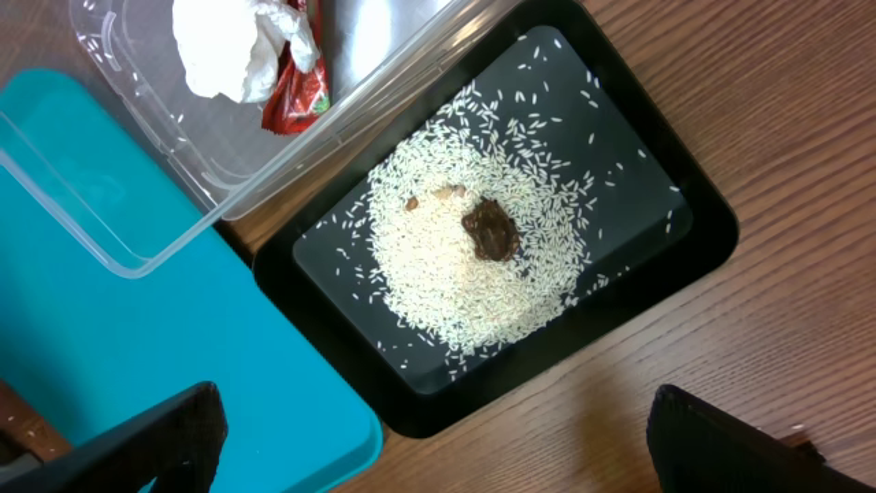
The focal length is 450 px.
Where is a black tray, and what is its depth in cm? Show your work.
Pixel: (661, 258)
Edges: (399, 117), (573, 351)
Apparent size = sqrt((573 - 399)**2 + (351 - 117)**2) = 292 px
Physical size ~ 19.7 cm
Depth = focal length * physical size / apparent size = 450 * 19.7 / 292 = 30.4 cm
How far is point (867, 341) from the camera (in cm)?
29.6
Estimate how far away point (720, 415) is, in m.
0.077
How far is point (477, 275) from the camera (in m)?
0.324
